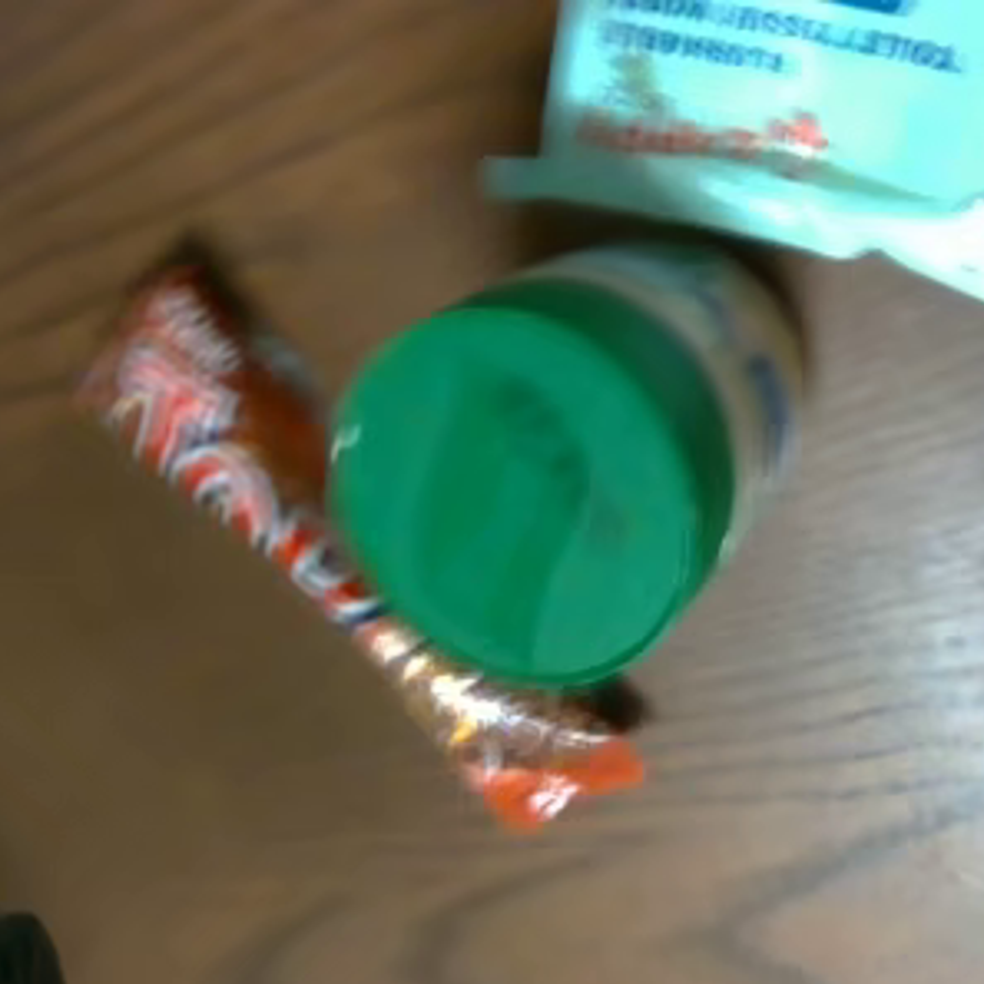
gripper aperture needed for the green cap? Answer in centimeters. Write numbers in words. Seven centimetres.
